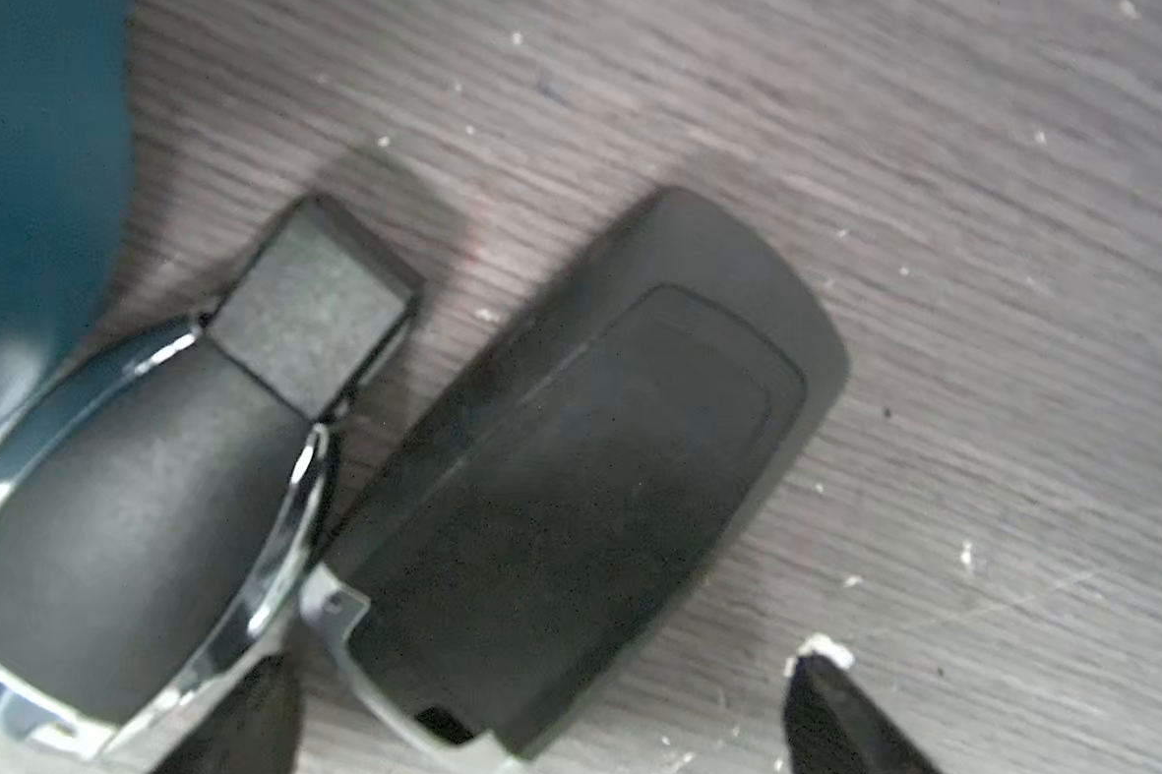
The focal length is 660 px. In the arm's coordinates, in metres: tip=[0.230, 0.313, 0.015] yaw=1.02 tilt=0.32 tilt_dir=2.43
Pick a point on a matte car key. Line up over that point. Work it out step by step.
Matte car key: at (572, 469)
Going straight down, the gripper lands at: (571, 684)
Offset right in the picture ~ 0.000 m
Offset up in the picture ~ 0.035 m
Picture right, in the arm's axes = (cos(yaw), sin(yaw)) = (cos(1.02), sin(1.02)) = (0.523, 0.852)
Picture up, in the arm's axes = (-sin(yaw), cos(yaw)) = (-0.852, 0.523)
Move = offset right * picture right + offset up * picture up = 0.000 * (0.523, 0.852) + 0.035 * (-0.852, 0.523) = (-0.030, 0.018) m
New position = tip + move = (0.230, 0.313) + (-0.030, 0.018) = (0.200, 0.331) m
Length of the move = sqrt((-0.030)**2 + 0.018**2) = 0.035 m
Already lined up (within 0.02 m)? 0.035 >= 0.02, so no
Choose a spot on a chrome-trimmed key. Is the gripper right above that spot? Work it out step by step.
Chrome-trimmed key: at (128, 521)
Going straight down, the gripper lands at: (571, 684)
Offset right in the picture ~ -0.050 m
Offset up in the picture ~ 0.030 m
Picture right, in the arm's axes = (cos(yaw), sin(yaw)) = (cos(1.02), sin(1.02)) = (0.523, 0.852)
Picture up, in the arm's axes = (-sin(yaw), cos(yaw)) = (-0.852, 0.523)
Move = offset right * picture right + offset up * picture up = -0.050 * (0.523, 0.852) + 0.030 * (-0.852, 0.523) = (-0.052, -0.027) m
New position = tip + move = (0.230, 0.313) + (-0.052, -0.027) = (0.178, 0.286) m
Length of the move = sqrt((-0.052)**2 + (-0.027)**2) = 0.059 m
Lined up (within 0.02 m)? 0.059 >= 0.02, so no
